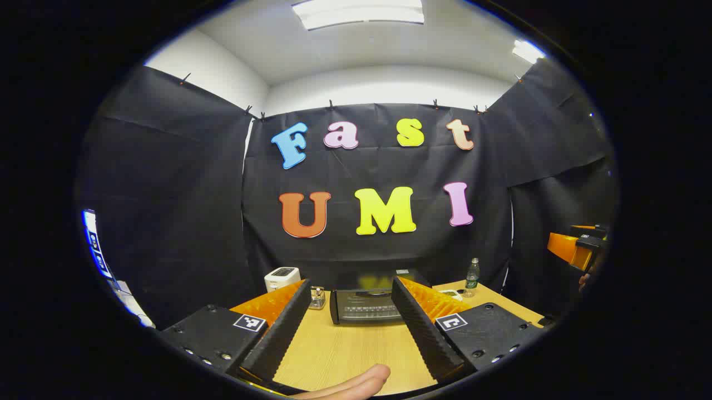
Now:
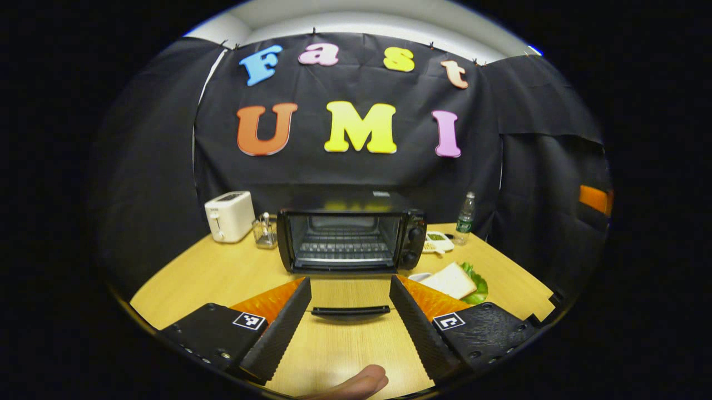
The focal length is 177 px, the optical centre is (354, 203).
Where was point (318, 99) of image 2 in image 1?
[346, 185]
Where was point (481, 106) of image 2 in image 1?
[488, 162]
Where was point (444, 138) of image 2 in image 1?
[456, 209]
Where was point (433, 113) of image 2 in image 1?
[444, 187]
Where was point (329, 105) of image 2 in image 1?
[357, 193]
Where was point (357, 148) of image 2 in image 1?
[383, 230]
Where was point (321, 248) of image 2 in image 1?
[358, 309]
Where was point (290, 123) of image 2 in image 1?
[326, 210]
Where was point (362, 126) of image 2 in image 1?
[386, 211]
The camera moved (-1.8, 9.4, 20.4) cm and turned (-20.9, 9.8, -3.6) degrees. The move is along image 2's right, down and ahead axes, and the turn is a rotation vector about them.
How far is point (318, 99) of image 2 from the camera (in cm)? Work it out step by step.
In image 1: (346, 185)
Lens distortion: too large to triangulate
Depth by eye ≈ 69.8 cm
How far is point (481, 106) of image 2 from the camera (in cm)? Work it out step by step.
In image 1: (488, 162)
Lens distortion: too large to triangulate
Depth by eye ≈ 71.2 cm
